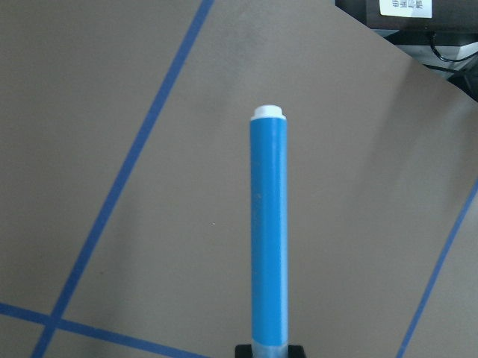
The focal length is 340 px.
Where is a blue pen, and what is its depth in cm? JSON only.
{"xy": [267, 122], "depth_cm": 13.4}
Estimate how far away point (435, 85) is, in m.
0.41
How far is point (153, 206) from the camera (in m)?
0.33
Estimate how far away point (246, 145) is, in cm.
35.2
